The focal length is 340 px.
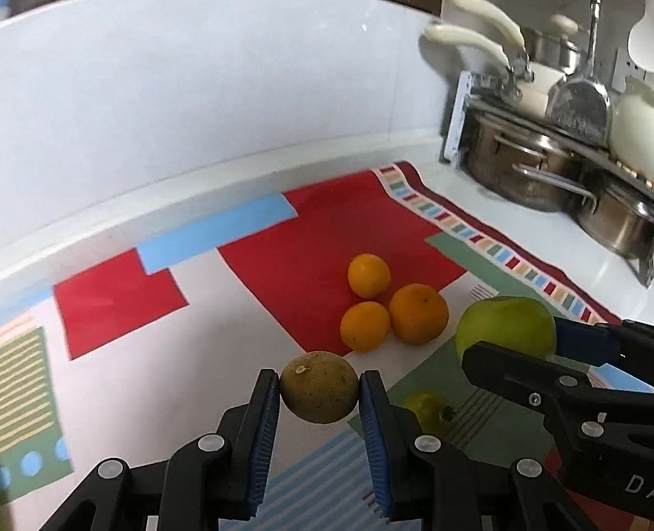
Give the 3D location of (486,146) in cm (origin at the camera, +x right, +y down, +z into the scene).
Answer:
(24.0, -18.5, 45.7)

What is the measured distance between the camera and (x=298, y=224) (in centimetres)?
32.8

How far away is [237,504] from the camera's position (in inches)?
2.28

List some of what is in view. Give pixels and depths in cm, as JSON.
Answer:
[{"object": "small brownish-green fruit", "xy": [319, 387], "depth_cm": 11.1}, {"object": "little yellow-green fruit", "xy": [426, 406], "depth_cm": 16.8}, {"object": "patterned mat", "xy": [117, 298], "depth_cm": 23.7}]

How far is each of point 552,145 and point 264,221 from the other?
0.403m

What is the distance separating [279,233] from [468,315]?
211 millimetres

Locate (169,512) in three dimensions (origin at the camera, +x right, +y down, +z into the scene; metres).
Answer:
(-0.030, 0.046, 0.047)

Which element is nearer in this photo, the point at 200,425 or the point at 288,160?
the point at 200,425

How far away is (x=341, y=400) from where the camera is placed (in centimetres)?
11.2

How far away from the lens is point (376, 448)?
7.9 centimetres

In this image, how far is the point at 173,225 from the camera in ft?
0.974

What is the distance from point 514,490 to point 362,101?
1.399 ft

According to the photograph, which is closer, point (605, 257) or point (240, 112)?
point (240, 112)

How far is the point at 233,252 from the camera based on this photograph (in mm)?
295

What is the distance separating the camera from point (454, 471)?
2.41 inches

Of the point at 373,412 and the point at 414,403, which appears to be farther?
the point at 414,403

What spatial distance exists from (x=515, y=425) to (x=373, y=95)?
0.395m

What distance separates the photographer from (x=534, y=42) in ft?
1.177
